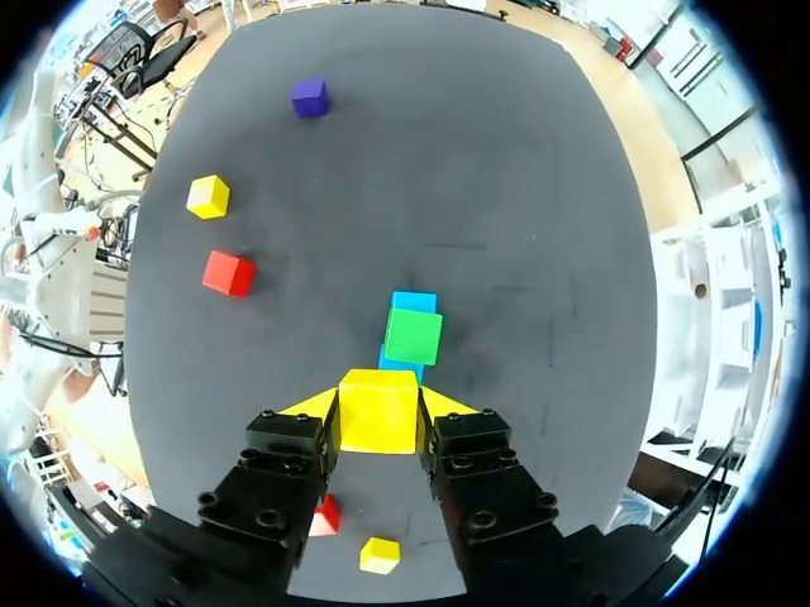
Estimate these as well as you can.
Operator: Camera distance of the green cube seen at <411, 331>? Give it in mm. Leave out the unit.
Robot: 150
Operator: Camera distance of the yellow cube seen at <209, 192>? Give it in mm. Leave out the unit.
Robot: 184
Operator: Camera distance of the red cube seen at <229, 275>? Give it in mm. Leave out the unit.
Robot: 179
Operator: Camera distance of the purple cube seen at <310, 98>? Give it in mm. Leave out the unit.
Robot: 200
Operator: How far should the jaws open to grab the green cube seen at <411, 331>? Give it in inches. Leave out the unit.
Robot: 1.2
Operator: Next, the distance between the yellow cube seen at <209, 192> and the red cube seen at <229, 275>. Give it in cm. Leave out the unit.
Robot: 8.3
